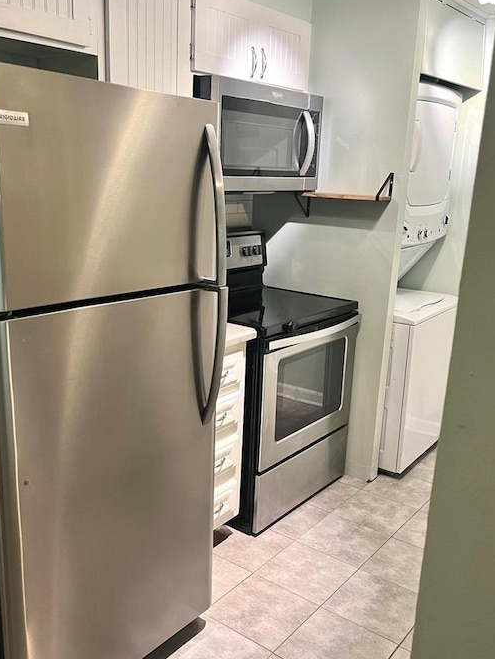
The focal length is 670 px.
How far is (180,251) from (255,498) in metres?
1.35

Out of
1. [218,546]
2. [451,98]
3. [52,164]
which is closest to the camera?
[52,164]

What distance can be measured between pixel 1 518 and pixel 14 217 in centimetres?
70

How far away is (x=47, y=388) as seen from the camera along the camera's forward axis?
1.59 m

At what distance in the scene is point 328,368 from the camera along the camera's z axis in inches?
125

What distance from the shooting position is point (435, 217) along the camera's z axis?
11.7ft

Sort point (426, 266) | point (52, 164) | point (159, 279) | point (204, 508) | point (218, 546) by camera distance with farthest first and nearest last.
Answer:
point (426, 266) > point (218, 546) > point (204, 508) > point (159, 279) > point (52, 164)

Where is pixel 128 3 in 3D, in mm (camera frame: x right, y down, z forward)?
(-382, -1044, 2178)

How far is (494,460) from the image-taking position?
742 mm

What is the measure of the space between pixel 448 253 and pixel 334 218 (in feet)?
3.20

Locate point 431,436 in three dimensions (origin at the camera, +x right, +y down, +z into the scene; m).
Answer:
(1.03, 0.60, 3.73)

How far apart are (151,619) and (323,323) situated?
58.4 inches

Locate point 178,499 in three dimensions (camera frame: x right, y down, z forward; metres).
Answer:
(-0.21, 0.53, 2.05)

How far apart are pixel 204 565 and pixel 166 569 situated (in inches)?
7.8

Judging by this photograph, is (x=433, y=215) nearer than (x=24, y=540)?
No

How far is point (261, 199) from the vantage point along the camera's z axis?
11.6 feet

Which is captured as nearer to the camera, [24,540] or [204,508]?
[24,540]

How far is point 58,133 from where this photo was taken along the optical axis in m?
1.52

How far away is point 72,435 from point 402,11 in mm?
2327

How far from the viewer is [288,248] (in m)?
3.47

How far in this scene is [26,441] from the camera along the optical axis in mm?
1572

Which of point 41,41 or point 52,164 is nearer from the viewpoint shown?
point 52,164

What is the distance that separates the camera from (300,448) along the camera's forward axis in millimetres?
3023
